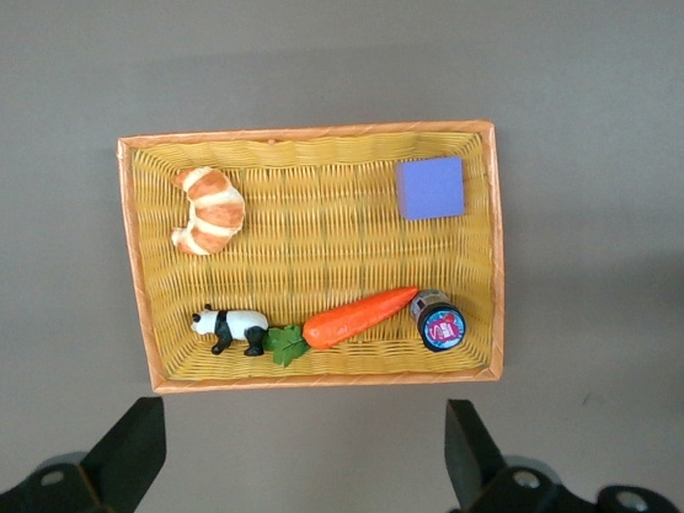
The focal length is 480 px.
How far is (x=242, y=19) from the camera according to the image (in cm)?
53.0

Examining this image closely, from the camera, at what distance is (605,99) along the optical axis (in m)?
0.55

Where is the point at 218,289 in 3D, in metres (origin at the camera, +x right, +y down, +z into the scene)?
(-0.149, 0.040, 0.574)

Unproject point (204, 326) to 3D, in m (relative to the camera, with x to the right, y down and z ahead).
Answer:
(-0.160, 0.082, 0.554)

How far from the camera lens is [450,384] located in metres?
0.60

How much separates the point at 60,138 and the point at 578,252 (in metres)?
0.63

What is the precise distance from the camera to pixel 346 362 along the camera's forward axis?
0.56m

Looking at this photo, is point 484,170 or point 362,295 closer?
point 484,170

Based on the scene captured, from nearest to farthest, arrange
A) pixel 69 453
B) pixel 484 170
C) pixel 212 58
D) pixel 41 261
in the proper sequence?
pixel 484 170 < pixel 212 58 < pixel 41 261 < pixel 69 453

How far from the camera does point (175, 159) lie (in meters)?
0.53

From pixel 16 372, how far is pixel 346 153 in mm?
495

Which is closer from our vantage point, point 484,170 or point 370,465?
point 484,170

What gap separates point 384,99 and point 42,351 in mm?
522

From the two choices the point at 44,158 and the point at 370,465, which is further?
the point at 370,465

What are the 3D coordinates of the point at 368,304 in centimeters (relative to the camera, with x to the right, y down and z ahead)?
(3.1, 5.6, 55.9)

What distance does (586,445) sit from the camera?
0.62m

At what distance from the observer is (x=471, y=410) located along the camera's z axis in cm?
13.8

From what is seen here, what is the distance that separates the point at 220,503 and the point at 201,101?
511 mm

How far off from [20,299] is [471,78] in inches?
23.80

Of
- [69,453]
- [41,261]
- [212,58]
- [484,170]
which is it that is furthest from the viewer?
[69,453]

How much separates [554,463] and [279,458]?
1.167 feet

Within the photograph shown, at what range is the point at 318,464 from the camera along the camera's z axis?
619mm

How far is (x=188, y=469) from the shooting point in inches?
24.34
